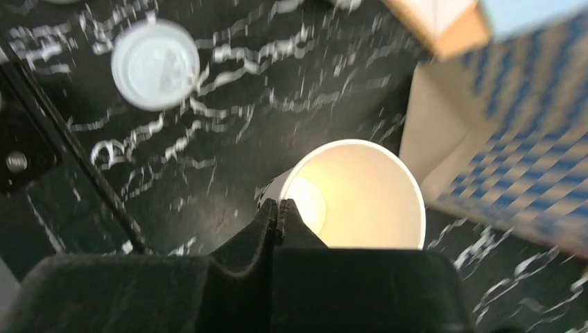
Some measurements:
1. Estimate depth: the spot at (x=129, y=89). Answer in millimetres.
319
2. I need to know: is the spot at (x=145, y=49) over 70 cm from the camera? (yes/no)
no
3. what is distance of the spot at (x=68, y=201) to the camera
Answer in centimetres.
32.5
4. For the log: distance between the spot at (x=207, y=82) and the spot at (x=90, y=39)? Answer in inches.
5.4
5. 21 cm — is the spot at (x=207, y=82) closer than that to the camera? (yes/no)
no
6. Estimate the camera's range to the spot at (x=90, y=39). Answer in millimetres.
328
